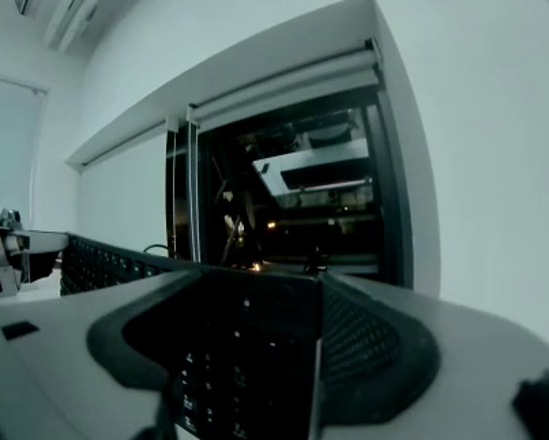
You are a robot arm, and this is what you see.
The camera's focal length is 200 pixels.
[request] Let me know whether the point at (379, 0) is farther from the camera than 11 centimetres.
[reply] yep
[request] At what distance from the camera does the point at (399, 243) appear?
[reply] 57.2 centimetres
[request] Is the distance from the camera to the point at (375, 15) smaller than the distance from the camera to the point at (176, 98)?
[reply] yep
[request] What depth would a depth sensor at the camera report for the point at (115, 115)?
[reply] 72.5 centimetres
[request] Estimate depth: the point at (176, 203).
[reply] 82.0 centimetres
